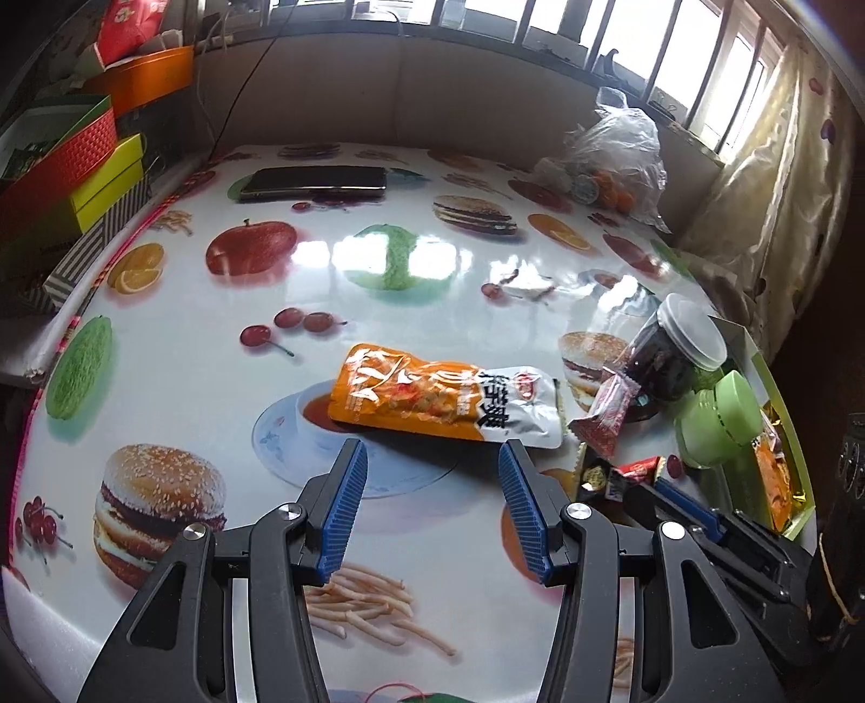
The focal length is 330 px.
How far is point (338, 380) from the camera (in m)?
0.18
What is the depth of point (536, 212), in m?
0.37
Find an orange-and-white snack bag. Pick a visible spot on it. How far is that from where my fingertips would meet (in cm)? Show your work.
Where the fingertips would meet: pixel (429, 450), depth: about 13.1 cm
Orange-and-white snack bag: pixel (388, 389), depth: about 17.3 cm
Ahead = object depth - fingertip depth = 17.3 - 13.1 = 4.2 cm
Right of the fingertips: about -2.1 cm
Down from the fingertips: about -2.1 cm
Distance = sqrt(ahead^2 + right^2 + down^2) = sqrt(4.2^2 + (-2.1)^2 + (-2.1)^2) = 5.1 cm
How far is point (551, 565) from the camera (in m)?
0.06
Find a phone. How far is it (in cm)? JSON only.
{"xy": [290, 181], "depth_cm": 30.7}
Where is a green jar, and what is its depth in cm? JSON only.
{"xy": [704, 433], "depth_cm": 16.8}
